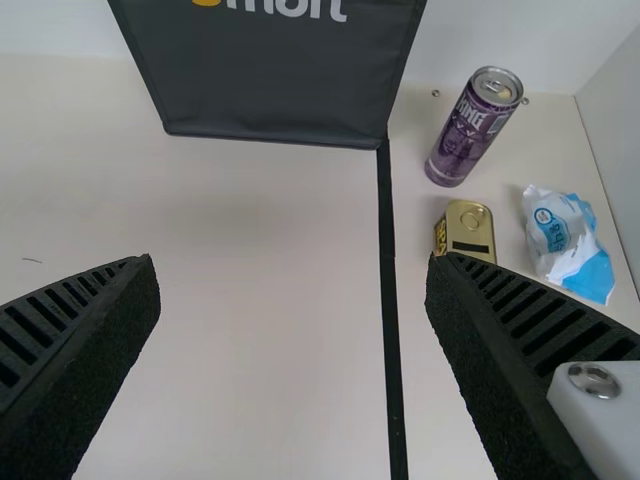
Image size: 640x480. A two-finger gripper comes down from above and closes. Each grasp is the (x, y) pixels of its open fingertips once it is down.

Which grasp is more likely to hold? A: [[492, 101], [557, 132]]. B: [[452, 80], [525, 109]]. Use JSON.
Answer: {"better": "B", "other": "finger_hits_object"}

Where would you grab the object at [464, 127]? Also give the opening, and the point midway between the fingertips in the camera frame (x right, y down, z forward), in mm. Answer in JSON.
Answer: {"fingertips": [[452, 90], [517, 124]], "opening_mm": 79, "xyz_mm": [179, -145, 428]}

